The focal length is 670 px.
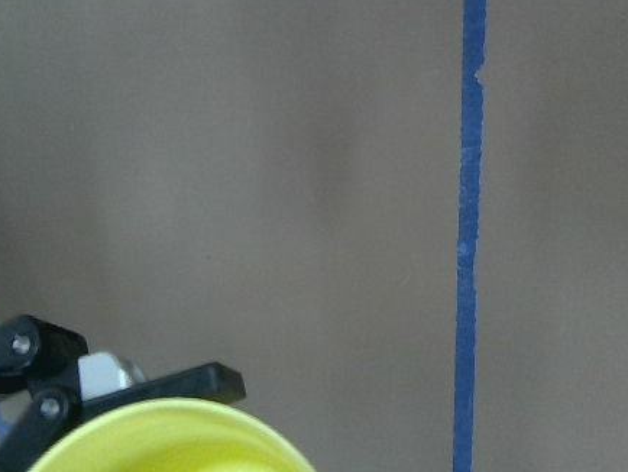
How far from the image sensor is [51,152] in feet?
1.44

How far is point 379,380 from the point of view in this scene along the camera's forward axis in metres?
0.37

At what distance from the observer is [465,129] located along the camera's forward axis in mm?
303

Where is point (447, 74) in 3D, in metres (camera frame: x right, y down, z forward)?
(0.060, -0.073, 0.299)

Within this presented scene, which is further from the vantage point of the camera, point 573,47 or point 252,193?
point 252,193

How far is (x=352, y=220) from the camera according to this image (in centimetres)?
34.6

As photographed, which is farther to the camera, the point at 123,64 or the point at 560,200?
the point at 123,64

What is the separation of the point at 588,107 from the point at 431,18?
3.01 inches

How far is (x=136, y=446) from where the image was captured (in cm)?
18.6

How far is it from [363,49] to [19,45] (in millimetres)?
246

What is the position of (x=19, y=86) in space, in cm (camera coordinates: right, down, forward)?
(-19.8, -10.1, 43.5)

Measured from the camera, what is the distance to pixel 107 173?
1.377 ft

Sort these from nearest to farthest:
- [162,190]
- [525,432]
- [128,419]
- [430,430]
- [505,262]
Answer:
[128,419] → [505,262] → [525,432] → [430,430] → [162,190]

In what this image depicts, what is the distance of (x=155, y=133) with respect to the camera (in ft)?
1.28

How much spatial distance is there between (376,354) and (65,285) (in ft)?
0.78

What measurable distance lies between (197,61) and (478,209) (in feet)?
0.56

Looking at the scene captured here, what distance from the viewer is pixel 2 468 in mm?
197

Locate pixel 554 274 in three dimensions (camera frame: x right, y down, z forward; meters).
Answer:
(0.107, 0.017, 0.305)

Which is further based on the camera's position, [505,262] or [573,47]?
[505,262]

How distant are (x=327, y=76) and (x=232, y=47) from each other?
0.06 meters

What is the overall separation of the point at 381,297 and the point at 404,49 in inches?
4.99

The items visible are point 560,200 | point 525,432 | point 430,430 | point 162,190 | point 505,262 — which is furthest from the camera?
point 162,190

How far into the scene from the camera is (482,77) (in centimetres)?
29.3
